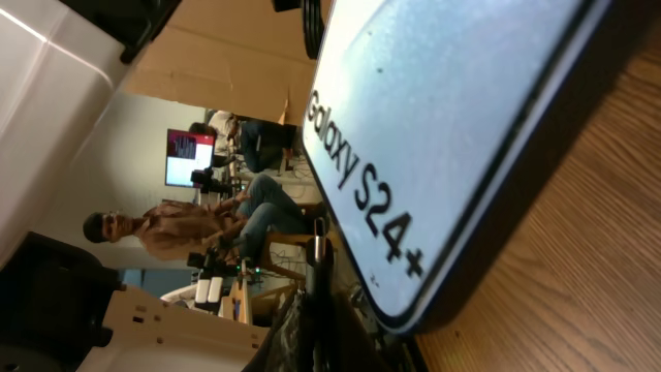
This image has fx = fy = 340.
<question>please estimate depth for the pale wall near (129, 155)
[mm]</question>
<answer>3378</answer>
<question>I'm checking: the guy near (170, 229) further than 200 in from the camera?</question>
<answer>No.</answer>
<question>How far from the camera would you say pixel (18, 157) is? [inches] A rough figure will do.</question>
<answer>6</answer>
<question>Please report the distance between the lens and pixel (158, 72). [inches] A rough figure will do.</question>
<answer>26</answer>
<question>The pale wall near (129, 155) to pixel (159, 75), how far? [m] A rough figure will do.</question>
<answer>3.19</answer>
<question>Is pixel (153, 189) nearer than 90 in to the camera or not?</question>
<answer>No.</answer>
